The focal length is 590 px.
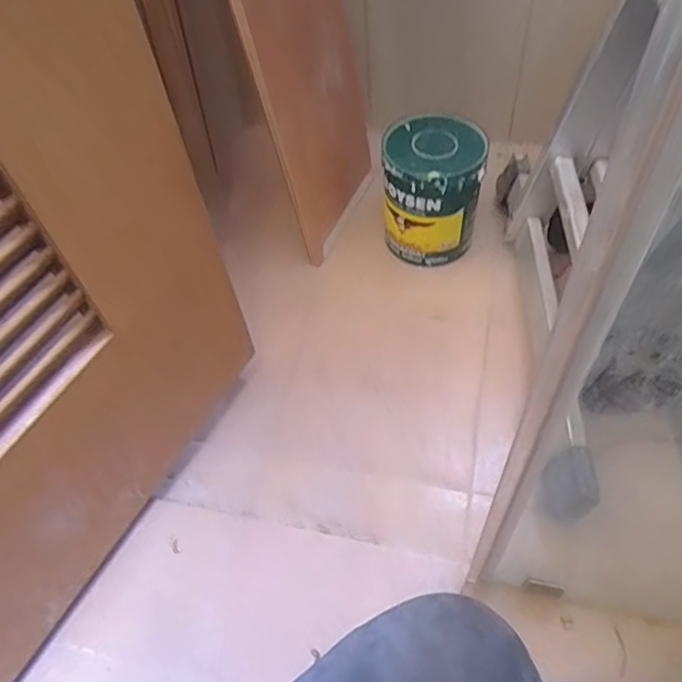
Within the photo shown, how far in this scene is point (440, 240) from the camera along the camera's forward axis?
1013 millimetres

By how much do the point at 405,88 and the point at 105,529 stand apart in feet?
3.15

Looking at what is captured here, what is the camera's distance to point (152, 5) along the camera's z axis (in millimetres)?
802

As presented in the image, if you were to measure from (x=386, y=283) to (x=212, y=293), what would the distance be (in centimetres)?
37.6

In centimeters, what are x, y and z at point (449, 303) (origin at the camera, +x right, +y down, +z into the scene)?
(18.8, -6.5, 102.1)

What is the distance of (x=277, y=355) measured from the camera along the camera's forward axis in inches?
38.16

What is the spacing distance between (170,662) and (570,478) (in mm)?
541

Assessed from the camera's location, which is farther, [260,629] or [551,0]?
[551,0]

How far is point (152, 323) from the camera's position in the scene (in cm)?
72.6

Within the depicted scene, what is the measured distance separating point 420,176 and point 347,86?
0.24m

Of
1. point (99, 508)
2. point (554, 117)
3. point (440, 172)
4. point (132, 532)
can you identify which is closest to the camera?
point (99, 508)

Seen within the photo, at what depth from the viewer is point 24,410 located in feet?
1.91

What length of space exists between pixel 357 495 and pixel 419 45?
84.0cm

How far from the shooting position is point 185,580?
0.78 m

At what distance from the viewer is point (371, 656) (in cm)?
39.8

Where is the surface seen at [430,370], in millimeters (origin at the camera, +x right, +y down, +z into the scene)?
(143, 48, 939)

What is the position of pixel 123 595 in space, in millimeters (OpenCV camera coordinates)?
(-281, 330, 763)

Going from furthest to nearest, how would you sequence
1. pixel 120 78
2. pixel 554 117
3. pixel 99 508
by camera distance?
pixel 554 117, pixel 99 508, pixel 120 78

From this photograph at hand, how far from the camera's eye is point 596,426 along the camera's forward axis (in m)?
0.90

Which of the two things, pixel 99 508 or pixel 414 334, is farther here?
pixel 414 334

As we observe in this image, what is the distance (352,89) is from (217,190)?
316mm

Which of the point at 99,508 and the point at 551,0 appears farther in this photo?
the point at 551,0

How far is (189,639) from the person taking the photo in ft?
2.42
